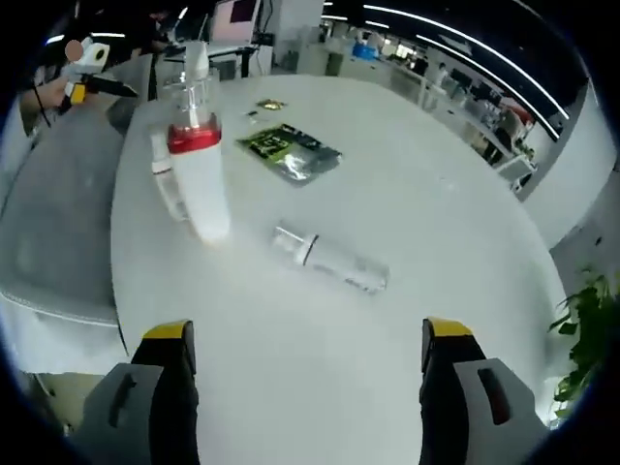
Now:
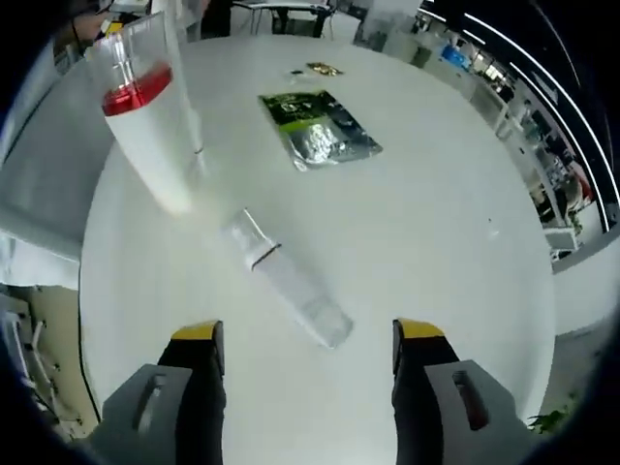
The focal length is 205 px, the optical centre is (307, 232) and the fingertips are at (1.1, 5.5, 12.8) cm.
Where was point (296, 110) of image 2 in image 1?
[271, 144]
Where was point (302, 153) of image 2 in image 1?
[292, 174]
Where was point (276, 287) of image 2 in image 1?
[328, 264]
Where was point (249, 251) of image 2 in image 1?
[297, 249]
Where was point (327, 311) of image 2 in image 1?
[370, 262]
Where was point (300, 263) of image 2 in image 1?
[335, 244]
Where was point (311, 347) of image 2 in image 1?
[367, 302]
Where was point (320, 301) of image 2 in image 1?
[362, 259]
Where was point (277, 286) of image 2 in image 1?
[329, 262]
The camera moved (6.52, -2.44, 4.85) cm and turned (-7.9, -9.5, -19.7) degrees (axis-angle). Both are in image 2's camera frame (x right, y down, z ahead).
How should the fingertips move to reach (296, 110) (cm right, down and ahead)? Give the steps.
In image 1: (271, 144)
Lens distortion: significant, but it mostly cancels in the depth
With the camera's turn undone = (271, 144) rotated by (7.9, 9.5, 19.7) degrees = (342, 107)
Parallax in x = 342 − 296 = 46 px
Pixels from centre = 342 − 307 = 35 px
Depth = (focal length × move right − pixels from centre × move ahead) / parallax = (205 × 6.52 − 35 × 4.85) / 46 = (1336.6 − 169.75) / 46 = 1166.85 / 46 = 25.4 cm
Right of the camera ≈ -1.5 cm
Down from the camera ≈ -17.3 cm
Offset = (right, down, depth) − fingertips = (-1.5, -17.3, 25.4) − (1.1, 5.5, 12.8) = (-2.6, -22.8, 12.6) cm
Between the fingers? no
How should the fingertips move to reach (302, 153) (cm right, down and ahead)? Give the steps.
In image 1: (292, 174)
Lens distortion: small
With the camera's turn undone = (292, 174) rotated by (7.9, 9.5, 19.7) degrees = (352, 146)
Parallax in x = 352 − 302 = 50 px
Pixels from centre = 352 − 307 = 45 px
Depth = (focal length × move right − pixels from centre × move ahead) / parallax = (205 × 6.52 − 45 × 4.85) / 50 = (1336.6 − 218.25) / 50 = 1118.35 / 50 = 22.4 cm
Right of the camera ≈ -0.5 cm
Down from the camera ≈ -9.2 cm
Offset = (right, down, depth) − fingertips = (-0.5, -9.2, 22.4) − (1.1, 5.5, 12.8) = (-1.6, -14.7, 9.6) cm
Between the fingers? no
